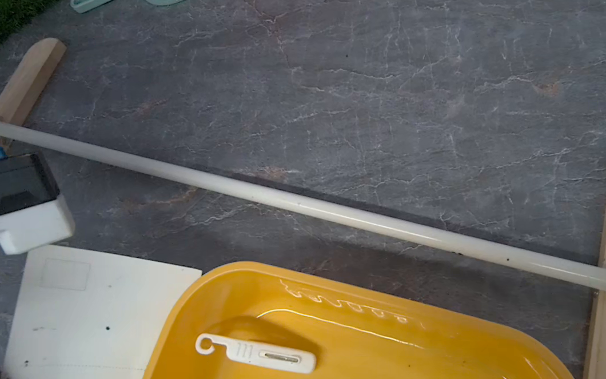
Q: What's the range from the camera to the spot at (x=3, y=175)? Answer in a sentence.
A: I'd estimate 7.9 inches.
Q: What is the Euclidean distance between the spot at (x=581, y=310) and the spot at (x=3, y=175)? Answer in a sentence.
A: I'd say 12.9 inches.
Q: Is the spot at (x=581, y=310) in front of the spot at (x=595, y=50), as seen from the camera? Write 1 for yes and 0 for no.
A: 1
